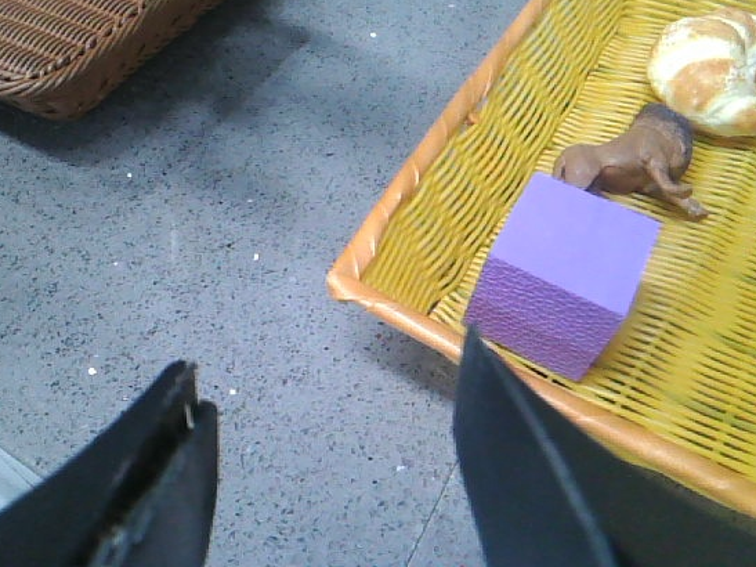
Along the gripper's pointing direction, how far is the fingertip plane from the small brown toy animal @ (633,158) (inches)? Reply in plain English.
Along where the gripper points, the separation between its tips and the small brown toy animal @ (633,158) is 10.8 in.
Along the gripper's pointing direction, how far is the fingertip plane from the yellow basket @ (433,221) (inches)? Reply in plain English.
Along where the gripper points, the separation between its tips and the yellow basket @ (433,221) is 8.8 in.
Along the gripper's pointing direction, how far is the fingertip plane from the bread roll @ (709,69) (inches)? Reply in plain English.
Along where the gripper points, the separation between its tips and the bread roll @ (709,69) is 12.3 in.
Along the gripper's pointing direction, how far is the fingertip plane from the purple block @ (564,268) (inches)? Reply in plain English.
Along where the gripper points, the separation between its tips and the purple block @ (564,268) is 6.6 in.
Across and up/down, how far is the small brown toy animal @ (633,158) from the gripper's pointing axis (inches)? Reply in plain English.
The sideways and vertical offset from the gripper's axis to the small brown toy animal @ (633,158) is 6.7 in to the right and 1.2 in down.
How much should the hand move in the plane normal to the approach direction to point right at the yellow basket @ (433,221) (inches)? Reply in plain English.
In the gripper's frame, pointing the fingers straight at the yellow basket @ (433,221) calls for a shift of 2.1 in to the right and 2.0 in down.
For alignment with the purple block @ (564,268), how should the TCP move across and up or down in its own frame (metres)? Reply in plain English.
The in-plane displacement from the gripper axis to the purple block @ (564,268) amounts to 0.101 m to the right and 0.051 m down.
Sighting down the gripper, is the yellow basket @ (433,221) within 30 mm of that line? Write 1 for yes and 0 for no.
0
